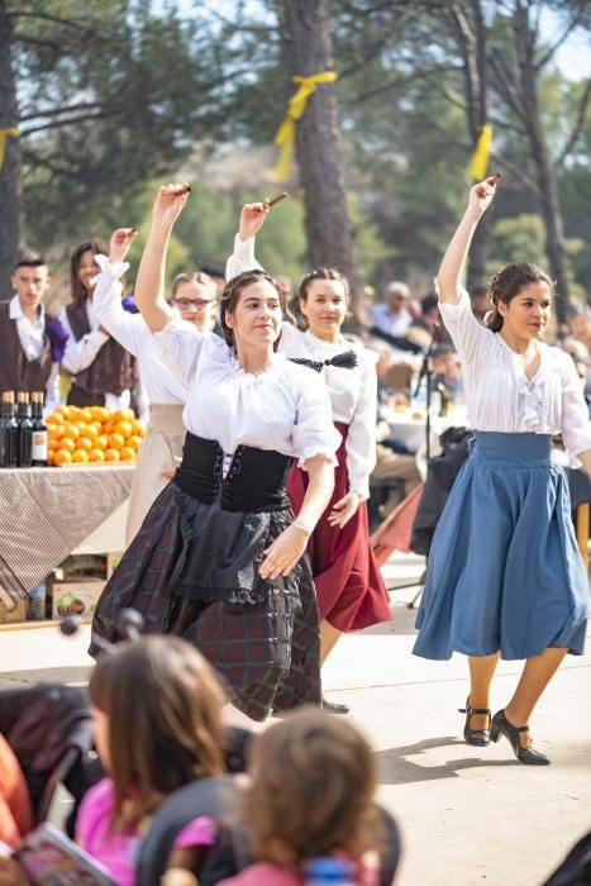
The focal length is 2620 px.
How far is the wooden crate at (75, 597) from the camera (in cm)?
1308.8
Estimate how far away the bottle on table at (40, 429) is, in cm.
1253.1
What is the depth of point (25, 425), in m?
12.482
